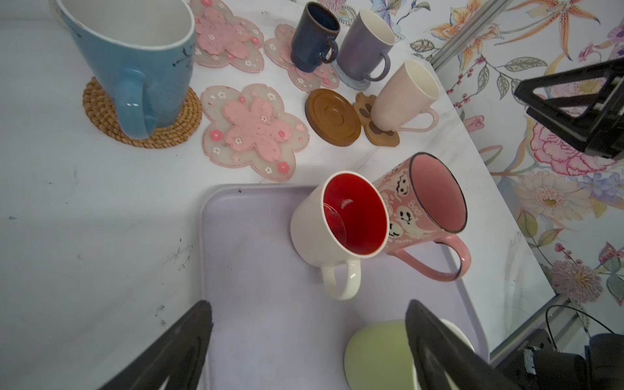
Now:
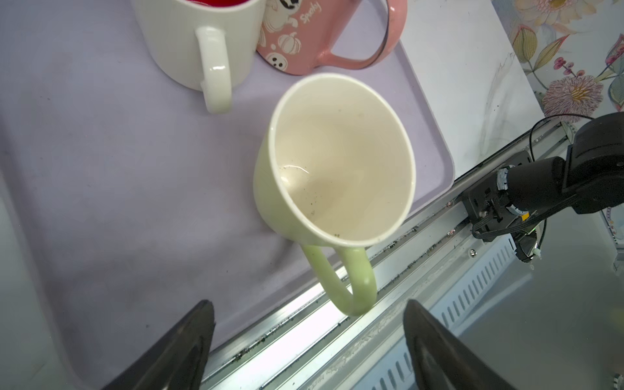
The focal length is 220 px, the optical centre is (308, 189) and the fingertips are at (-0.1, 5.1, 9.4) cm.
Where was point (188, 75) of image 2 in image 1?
[316, 259]
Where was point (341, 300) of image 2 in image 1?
out of view
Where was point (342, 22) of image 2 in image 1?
[420, 241]
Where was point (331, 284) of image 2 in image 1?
out of view
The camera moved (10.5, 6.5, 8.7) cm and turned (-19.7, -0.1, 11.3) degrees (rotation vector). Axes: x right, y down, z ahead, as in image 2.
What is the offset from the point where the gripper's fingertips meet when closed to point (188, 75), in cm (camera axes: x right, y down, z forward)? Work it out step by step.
In image 1: (316, 259)
Lens distortion: small
Without the rotation = (316, 259) rotated by (19.7, 0.1, -11.3) degrees = (322, 179)
Shift in x = 322 - 188 = 134 px
Pixels from centre = 322 - 308 = 14 px
Depth = (focal length · move right - pixels from centre · move ahead) / shift = (220 · 10.5 - 14 · 8.7) / 134 = (2310 - 121.8) / 134 = 2188.2 / 134 = 16.3 cm
Right of the camera ≈ -8.9 cm
Down from the camera ≈ -7.9 cm
Offset = (right, down, depth) - fingertips = (-8.9, -7.9, 16.3) - (-0.1, 5.1, 9.4) = (-8.8, -13.0, 6.9) cm
If I closed now, would that point be between the fingertips? no
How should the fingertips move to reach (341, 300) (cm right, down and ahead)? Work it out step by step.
In image 1: out of view, so can't triangulate
Depth by eye ≈ 12.5 cm
Right of the camera ≈ 1.9 cm
Down from the camera ≈ 5.9 cm
Offset = (right, down, depth) - fingertips = (1.9, 5.9, 12.5) - (-0.1, 5.1, 9.4) = (2.0, 0.8, 3.1) cm
If I closed now, would that point be between the fingertips? no
